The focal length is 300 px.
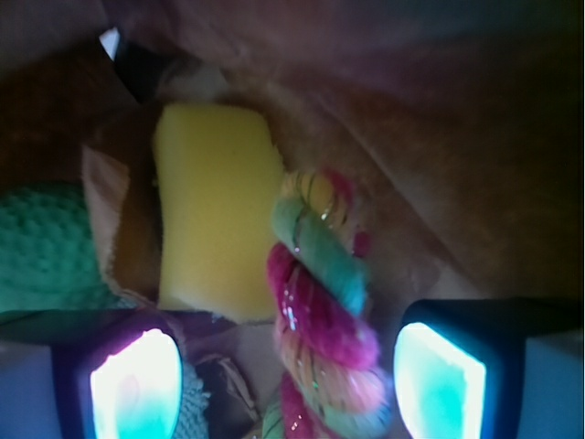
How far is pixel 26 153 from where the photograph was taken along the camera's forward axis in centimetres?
10.3

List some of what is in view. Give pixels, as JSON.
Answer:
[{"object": "rope", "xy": [321, 302]}]
